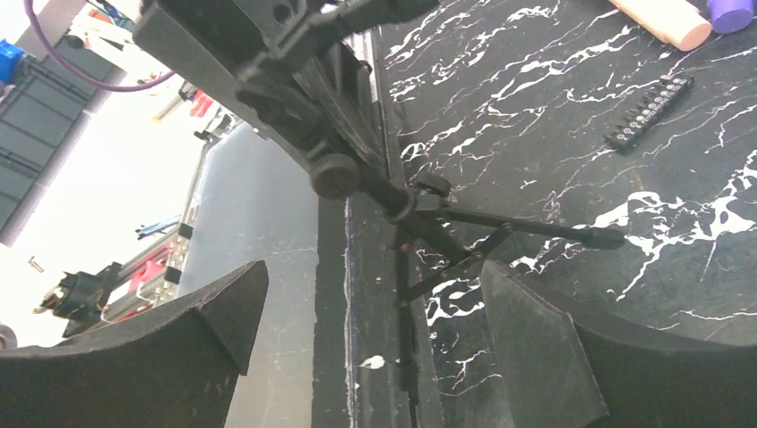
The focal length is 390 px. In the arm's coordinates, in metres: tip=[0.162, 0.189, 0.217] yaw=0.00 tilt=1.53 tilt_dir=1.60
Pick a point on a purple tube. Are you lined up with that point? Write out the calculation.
Purple tube: pixel (729, 20)
Spot straight below the gripper: (539, 380)
Offset right in the image ~ 0.222 m
Offset up in the image ~ 0.235 m
Image right, in the arm's axes = (cos(yaw), sin(yaw)) = (cos(0.00), sin(0.00)) = (1.000, 0.000)
Image up, in the arm's axes = (-sin(yaw), cos(yaw)) = (0.000, 1.000)
Move = offset right * image right + offset up * image up = 0.222 * (1.000, 0.000) + 0.235 * (0.000, 1.000) = (0.222, 0.235) m
Target = tip + move = (0.162, 0.189) + (0.222, 0.235) = (0.384, 0.424) m
Length of the move = sqrt(0.222**2 + 0.235**2) = 0.323 m
Lined up (within 0.02 m)? 0.323 >= 0.02, so no
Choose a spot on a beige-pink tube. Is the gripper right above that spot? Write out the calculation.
Beige-pink tube: pixel (671, 20)
Spot straight below the gripper: (539, 380)
Offset right in the image ~ 0.193 m
Offset up in the image ~ 0.256 m
Image right, in the arm's axes = (cos(yaw), sin(yaw)) = (cos(0.00), sin(0.00)) = (1.000, 0.000)
Image up, in the arm's axes = (-sin(yaw), cos(yaw)) = (0.000, 1.000)
Move = offset right * image right + offset up * image up = 0.193 * (1.000, 0.000) + 0.256 * (0.000, 1.000) = (0.193, 0.256) m
Target = tip + move = (0.162, 0.189) + (0.193, 0.256) = (0.355, 0.445) m
Length of the move = sqrt(0.193**2 + 0.256**2) = 0.321 m
Lined up (within 0.02 m)? 0.321 >= 0.02, so no
